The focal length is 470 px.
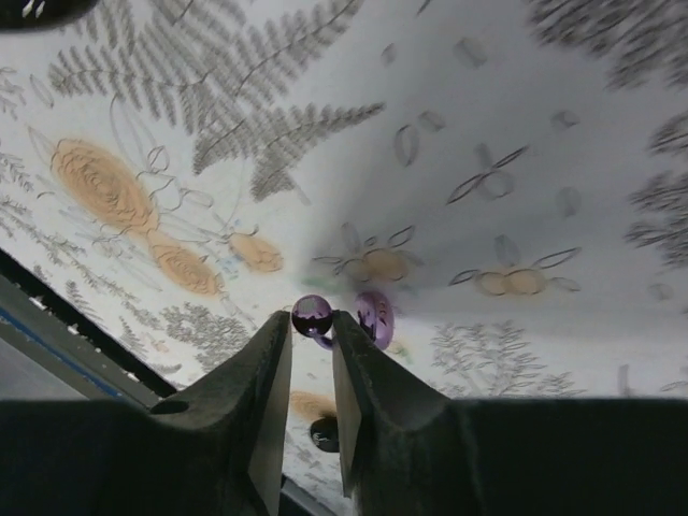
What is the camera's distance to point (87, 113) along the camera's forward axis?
0.421 feet

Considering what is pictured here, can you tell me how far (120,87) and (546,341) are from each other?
135 mm

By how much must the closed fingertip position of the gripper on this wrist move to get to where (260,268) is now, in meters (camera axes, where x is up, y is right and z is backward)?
(0.017, -0.018, -0.008)

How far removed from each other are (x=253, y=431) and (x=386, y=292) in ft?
0.237

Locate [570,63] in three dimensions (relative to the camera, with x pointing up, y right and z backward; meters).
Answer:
(0.033, 0.038, -0.081)

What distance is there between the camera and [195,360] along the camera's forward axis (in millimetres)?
241

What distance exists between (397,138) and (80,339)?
0.263 metres

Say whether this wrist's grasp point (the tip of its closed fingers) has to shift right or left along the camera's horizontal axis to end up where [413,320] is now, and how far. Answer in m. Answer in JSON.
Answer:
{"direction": "right", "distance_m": 0.032}

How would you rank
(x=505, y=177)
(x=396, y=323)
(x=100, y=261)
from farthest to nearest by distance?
(x=100, y=261), (x=396, y=323), (x=505, y=177)

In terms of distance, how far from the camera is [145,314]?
0.218 metres

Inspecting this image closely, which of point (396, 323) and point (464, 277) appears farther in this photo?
point (396, 323)

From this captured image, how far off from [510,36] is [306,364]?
0.152 m

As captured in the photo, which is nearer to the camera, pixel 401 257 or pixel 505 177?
pixel 505 177

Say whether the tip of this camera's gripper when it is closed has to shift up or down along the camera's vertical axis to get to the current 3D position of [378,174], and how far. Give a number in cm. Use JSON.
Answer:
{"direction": "up", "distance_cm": 4.0}

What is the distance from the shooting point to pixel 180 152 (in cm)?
12.7

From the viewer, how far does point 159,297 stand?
20.0cm

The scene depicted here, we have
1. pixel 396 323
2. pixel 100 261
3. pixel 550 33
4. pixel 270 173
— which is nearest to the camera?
pixel 550 33

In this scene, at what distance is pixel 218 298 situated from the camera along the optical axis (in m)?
0.183

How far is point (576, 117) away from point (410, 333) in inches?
3.46

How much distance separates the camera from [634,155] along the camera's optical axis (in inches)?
3.49

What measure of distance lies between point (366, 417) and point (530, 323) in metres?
0.075

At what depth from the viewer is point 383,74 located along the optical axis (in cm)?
9.2

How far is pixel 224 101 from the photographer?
0.110m

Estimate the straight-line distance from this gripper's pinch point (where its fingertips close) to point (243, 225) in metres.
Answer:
0.037

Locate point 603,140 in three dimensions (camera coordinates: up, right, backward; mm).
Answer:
(22, 48, -88)

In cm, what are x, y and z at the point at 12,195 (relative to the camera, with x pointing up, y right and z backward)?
(2.5, -13.4, -17.8)

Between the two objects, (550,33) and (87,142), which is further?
(87,142)
